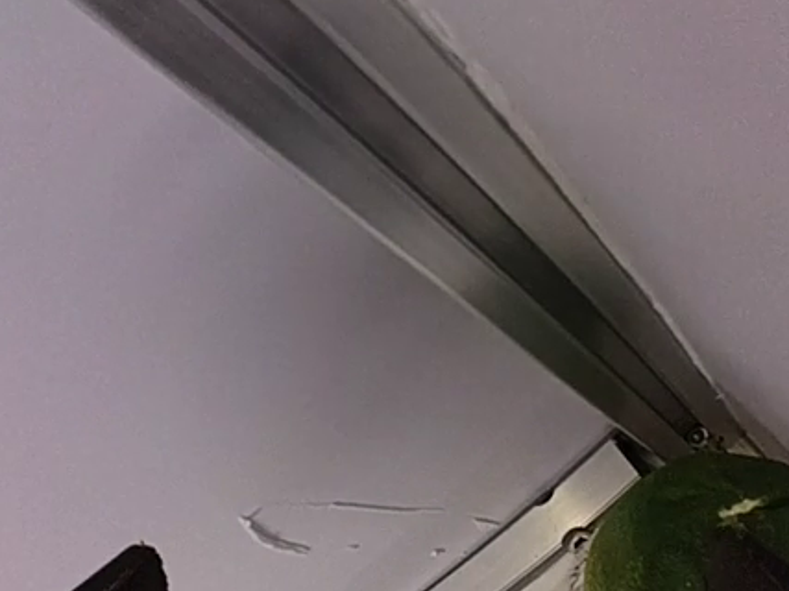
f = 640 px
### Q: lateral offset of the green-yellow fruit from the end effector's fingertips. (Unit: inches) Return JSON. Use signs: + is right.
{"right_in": 2.2}

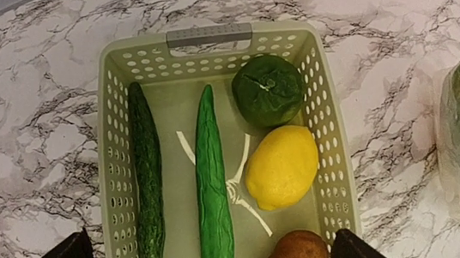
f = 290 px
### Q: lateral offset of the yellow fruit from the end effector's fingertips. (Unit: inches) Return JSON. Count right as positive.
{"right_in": 2.5}

